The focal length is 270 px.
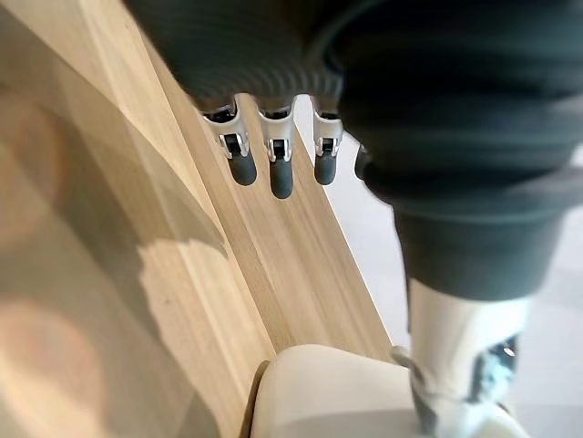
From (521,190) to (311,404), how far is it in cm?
7.9

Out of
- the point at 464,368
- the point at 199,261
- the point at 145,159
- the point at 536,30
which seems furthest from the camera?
the point at 199,261

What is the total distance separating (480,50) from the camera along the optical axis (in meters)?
0.029

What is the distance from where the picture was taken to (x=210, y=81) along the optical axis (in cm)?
5.7

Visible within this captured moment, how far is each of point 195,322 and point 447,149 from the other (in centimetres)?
6.5

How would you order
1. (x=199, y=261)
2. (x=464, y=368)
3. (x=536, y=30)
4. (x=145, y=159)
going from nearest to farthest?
1. (x=536, y=30)
2. (x=464, y=368)
3. (x=145, y=159)
4. (x=199, y=261)

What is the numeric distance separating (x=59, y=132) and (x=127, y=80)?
0.040 metres

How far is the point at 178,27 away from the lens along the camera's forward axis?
4.4cm

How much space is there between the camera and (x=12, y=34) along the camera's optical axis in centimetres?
6.3

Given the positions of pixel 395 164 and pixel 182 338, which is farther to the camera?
pixel 182 338

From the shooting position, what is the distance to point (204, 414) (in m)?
0.073

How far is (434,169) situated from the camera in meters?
0.037

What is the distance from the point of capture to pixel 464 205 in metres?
0.036

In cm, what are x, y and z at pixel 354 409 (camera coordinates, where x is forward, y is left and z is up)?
(7.8, -1.6, -5.2)

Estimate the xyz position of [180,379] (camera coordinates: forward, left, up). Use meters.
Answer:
(0.070, 0.030, -0.039)

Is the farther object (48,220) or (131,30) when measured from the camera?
(131,30)

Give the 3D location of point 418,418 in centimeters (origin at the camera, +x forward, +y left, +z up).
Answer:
(7.0, -3.0, -4.8)

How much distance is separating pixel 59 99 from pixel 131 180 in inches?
1.08

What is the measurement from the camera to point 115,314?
60mm

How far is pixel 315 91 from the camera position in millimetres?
55

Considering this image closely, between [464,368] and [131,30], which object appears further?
[131,30]

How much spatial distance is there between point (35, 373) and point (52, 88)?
0.065m
